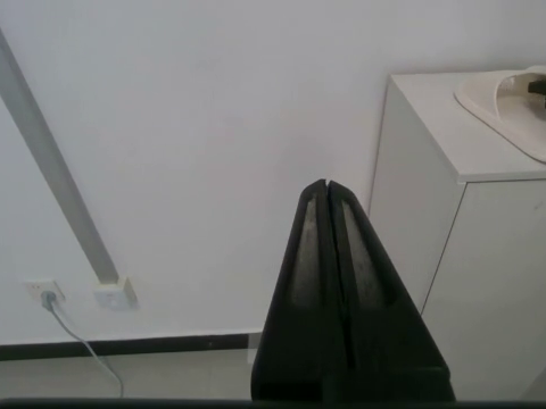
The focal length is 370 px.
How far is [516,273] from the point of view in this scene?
394 millimetres

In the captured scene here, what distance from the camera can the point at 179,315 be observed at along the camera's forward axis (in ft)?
2.897

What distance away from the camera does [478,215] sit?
338 millimetres

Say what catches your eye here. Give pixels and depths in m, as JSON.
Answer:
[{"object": "cabinet", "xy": [504, 261], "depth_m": 0.381}]

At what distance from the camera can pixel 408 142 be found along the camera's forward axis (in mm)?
453

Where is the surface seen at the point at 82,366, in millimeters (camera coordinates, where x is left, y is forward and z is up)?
(479, 961, -409)

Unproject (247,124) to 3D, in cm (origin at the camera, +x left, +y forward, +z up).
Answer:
(3.9, 58.2, 12.3)

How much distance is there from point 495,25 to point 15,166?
757 mm

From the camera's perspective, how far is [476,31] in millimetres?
501

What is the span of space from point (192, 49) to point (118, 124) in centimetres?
16.6

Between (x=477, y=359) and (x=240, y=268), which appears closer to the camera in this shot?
(x=477, y=359)

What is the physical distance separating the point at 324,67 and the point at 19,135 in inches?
18.54

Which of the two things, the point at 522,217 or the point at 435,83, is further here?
the point at 435,83

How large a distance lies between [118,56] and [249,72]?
176 millimetres

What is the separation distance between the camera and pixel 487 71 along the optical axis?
20.80 inches

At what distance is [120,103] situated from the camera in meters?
0.561

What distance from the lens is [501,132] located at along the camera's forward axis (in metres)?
0.370

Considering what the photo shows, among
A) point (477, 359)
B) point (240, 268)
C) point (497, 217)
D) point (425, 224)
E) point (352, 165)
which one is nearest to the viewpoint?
point (497, 217)
